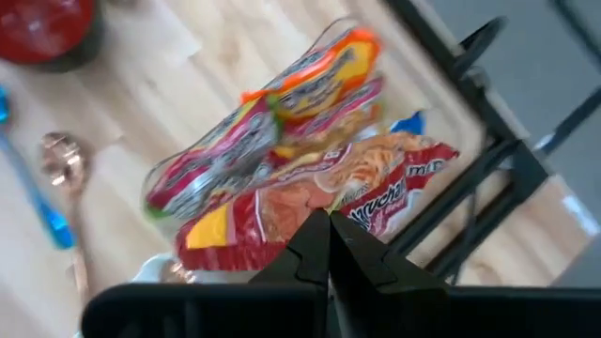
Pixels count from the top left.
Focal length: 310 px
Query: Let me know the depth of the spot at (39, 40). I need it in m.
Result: About 0.277m
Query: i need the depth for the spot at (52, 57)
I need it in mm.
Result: About 268mm
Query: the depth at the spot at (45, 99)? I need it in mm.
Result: About 329mm
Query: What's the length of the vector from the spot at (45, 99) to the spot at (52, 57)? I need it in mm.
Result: About 86mm
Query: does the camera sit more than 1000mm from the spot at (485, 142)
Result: No
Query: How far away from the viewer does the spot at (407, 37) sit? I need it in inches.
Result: About 16.0in
